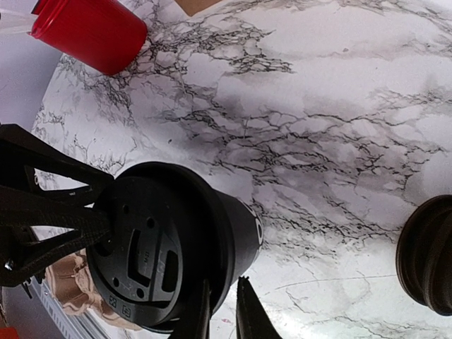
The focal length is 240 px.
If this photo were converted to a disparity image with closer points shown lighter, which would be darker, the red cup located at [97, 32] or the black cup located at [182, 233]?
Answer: the red cup
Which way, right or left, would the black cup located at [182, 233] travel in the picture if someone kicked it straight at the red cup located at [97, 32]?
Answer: left
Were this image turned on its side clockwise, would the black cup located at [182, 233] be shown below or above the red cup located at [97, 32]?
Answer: below
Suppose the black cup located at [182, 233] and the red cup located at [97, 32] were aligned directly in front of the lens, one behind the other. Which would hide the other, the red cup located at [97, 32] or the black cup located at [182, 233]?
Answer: the black cup
